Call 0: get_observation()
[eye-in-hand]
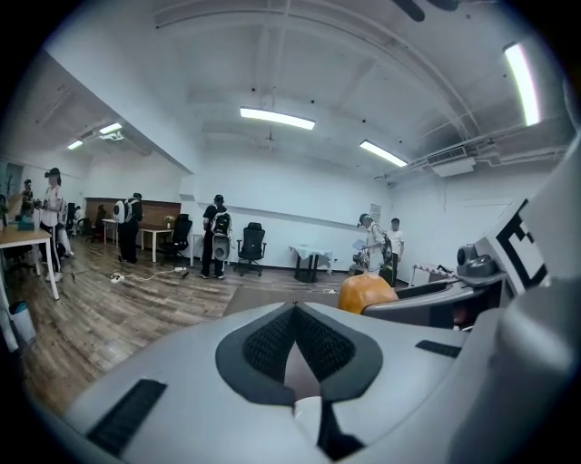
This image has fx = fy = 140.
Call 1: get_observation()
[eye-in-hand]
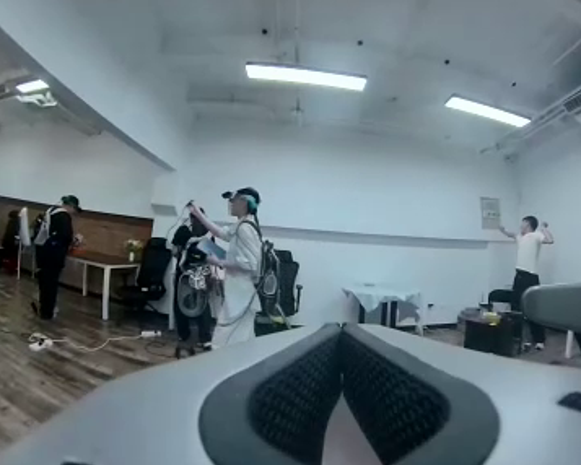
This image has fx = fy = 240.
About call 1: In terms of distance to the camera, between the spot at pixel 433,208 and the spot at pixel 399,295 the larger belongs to the spot at pixel 433,208.
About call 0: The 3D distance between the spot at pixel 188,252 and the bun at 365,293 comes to 3.9 m.
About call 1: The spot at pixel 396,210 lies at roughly 3.5 m from the camera.
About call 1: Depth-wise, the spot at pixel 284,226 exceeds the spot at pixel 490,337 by 1.4 m.
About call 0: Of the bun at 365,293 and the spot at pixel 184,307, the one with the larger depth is the spot at pixel 184,307.
